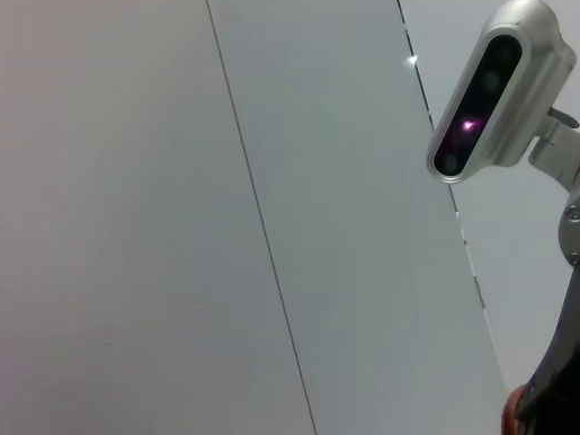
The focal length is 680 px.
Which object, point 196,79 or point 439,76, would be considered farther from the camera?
point 439,76

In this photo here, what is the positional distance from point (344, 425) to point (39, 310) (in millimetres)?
332

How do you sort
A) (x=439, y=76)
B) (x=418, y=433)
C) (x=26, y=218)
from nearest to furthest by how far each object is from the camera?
(x=26, y=218) < (x=418, y=433) < (x=439, y=76)

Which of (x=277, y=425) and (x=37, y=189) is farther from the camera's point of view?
(x=277, y=425)

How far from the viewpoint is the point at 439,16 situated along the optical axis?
95.4 centimetres

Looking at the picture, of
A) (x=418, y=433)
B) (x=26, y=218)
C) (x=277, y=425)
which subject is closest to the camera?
(x=26, y=218)

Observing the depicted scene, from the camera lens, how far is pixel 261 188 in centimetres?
65.7

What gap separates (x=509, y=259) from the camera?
93.6cm

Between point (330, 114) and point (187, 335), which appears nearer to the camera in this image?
point (187, 335)

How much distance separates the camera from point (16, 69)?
48.1 centimetres

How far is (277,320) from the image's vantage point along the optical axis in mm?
628

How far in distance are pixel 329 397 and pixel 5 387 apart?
12.71 inches

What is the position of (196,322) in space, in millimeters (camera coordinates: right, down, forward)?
(-75, 85, 551)

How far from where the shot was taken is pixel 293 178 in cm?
70.1

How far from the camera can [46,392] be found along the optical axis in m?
0.441

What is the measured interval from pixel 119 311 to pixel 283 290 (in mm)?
188

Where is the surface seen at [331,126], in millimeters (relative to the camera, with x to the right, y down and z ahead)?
(47, -103, 780)

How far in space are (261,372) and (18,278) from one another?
0.764ft

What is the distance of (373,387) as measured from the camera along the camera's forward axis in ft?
2.350

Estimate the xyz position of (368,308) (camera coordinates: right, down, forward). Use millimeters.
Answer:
(85, 98, 748)

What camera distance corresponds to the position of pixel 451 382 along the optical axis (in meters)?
0.840

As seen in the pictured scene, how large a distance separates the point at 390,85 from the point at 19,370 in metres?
0.627

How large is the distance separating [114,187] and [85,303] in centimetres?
9.4
